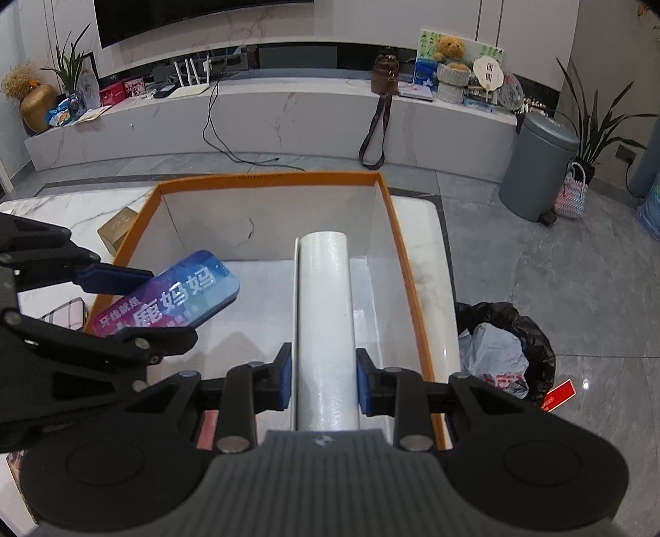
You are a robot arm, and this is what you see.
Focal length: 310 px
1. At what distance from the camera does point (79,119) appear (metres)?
about 1.227 metres
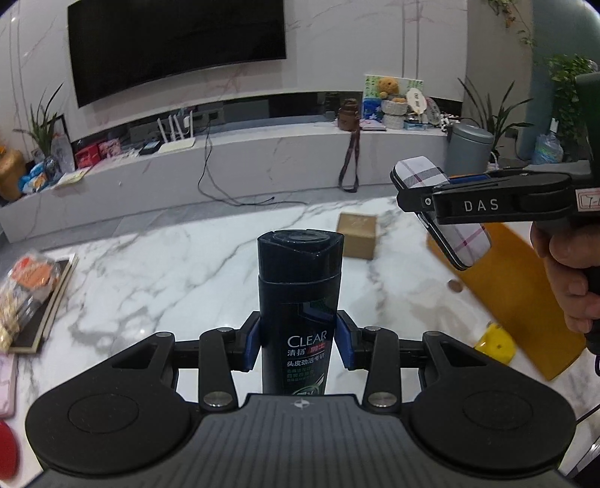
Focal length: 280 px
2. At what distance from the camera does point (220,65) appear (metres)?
about 1.104 metres
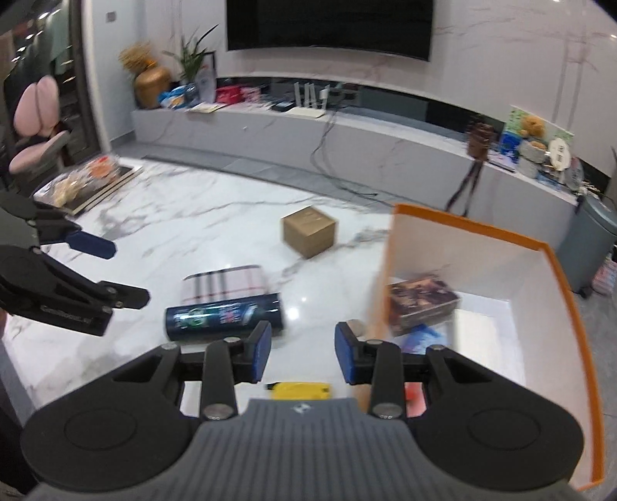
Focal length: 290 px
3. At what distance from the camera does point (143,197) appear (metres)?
about 0.547 metres
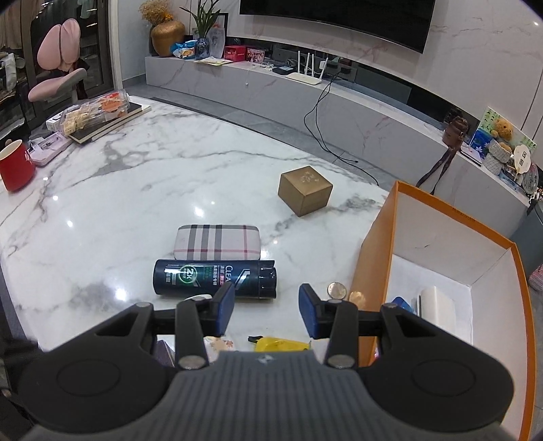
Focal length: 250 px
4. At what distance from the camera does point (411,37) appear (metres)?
about 0.835 metres
